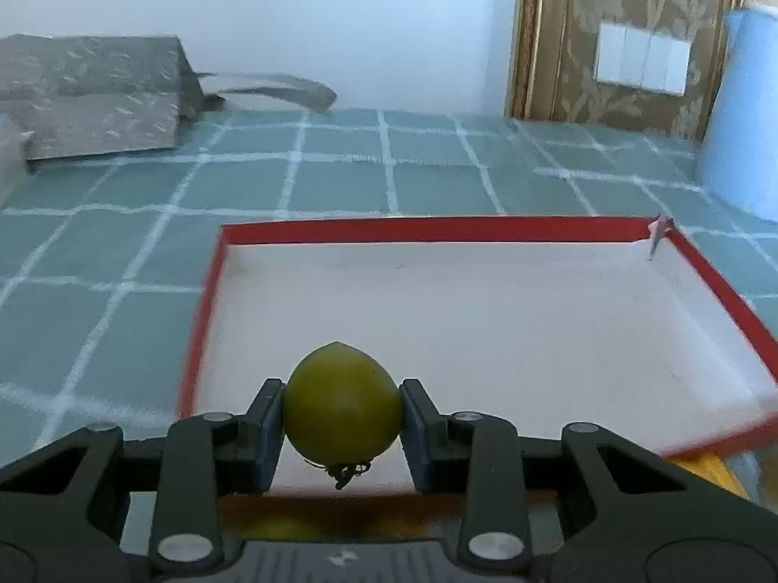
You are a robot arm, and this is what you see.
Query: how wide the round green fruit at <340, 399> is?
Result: 3.2 centimeters
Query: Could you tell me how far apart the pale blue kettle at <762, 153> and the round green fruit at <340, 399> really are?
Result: 56.5 centimeters
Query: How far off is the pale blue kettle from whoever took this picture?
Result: 43.1 centimeters
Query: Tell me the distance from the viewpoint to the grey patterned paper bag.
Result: 48.0 centimeters
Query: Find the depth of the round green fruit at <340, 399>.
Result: 13.0 centimeters
